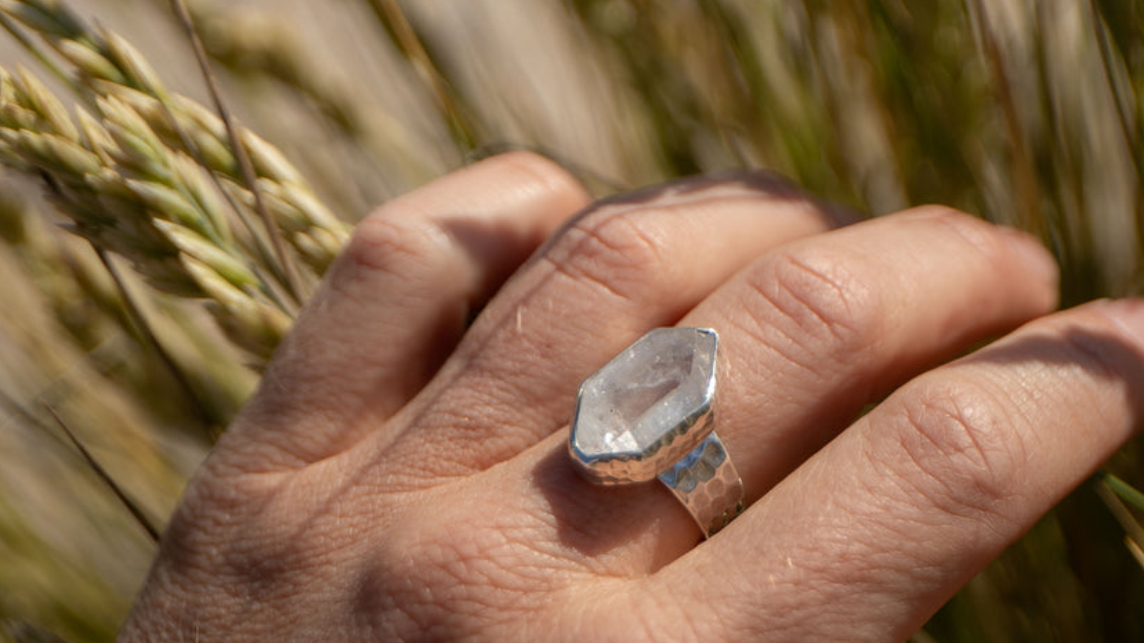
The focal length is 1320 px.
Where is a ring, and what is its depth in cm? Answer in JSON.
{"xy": [659, 423], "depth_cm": 14.3}
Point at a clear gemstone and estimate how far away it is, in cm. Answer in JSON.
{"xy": [645, 393], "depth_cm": 14.8}
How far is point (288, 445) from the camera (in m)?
0.17
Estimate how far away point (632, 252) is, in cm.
16.5
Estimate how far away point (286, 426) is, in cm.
16.6
